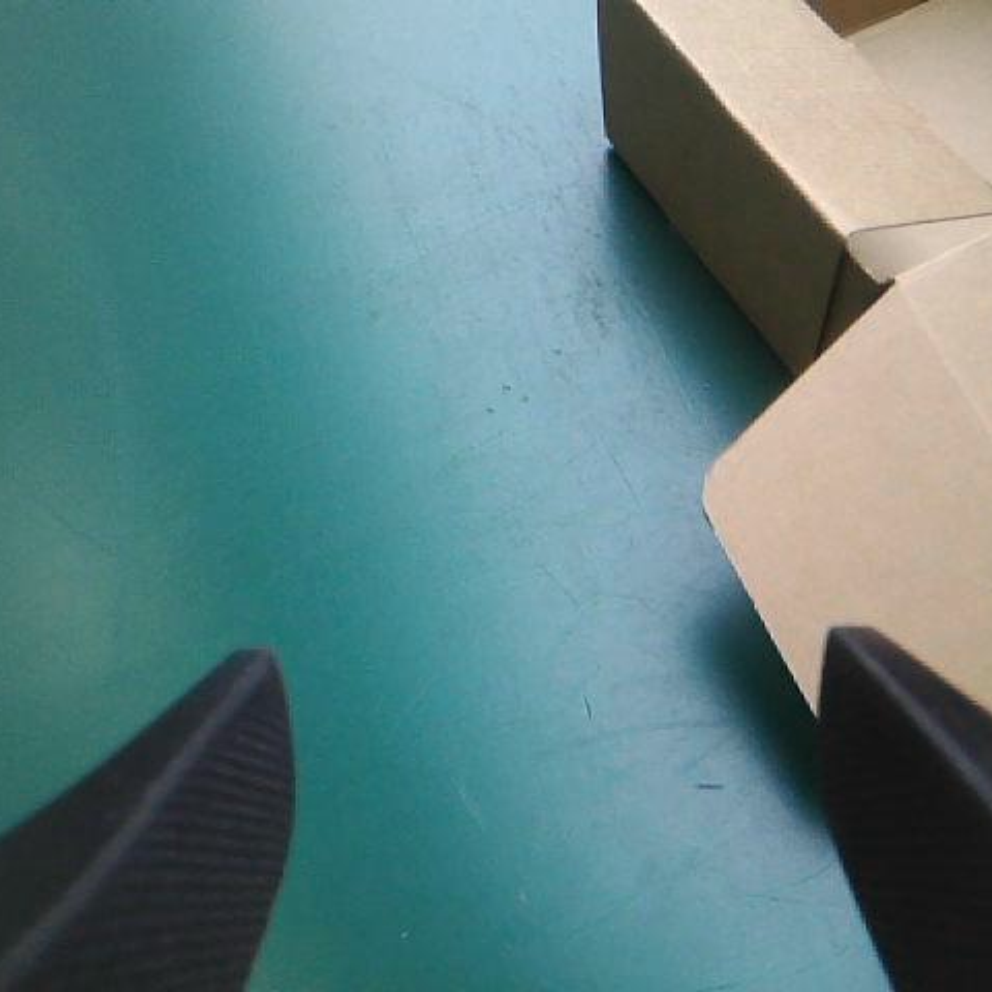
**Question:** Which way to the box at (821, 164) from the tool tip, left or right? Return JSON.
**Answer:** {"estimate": "right"}

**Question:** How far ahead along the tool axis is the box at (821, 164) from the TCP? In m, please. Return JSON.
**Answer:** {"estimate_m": 0.266}

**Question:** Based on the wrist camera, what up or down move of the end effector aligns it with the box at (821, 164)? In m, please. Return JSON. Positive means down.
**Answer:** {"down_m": -0.037}

